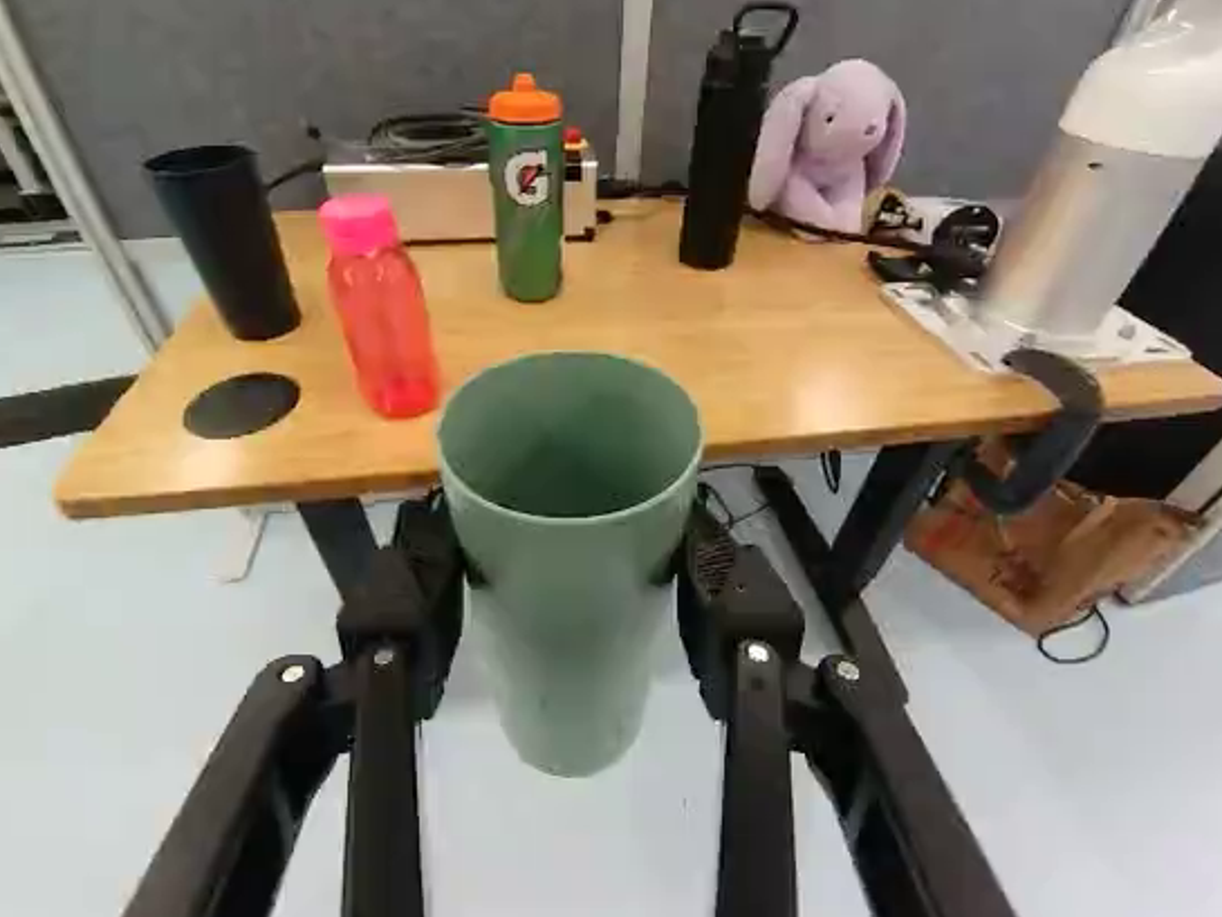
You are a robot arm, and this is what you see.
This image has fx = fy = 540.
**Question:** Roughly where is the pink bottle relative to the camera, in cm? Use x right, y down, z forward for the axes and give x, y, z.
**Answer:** (-13.9, -7.7, 39.5)

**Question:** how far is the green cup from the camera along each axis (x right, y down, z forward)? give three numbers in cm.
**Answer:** (-0.3, 6.3, 15.7)

